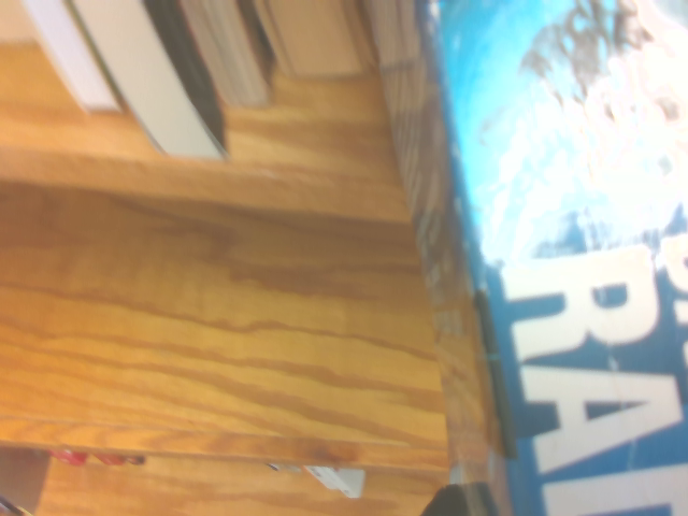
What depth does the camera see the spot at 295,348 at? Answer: 56.2 cm.
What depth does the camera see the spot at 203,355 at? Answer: 54.7 cm.
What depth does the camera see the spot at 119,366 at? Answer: 53.4 cm.
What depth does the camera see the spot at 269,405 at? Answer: 53.2 cm.
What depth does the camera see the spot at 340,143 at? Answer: 23.4 cm.
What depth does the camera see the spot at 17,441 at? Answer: 49.2 cm.
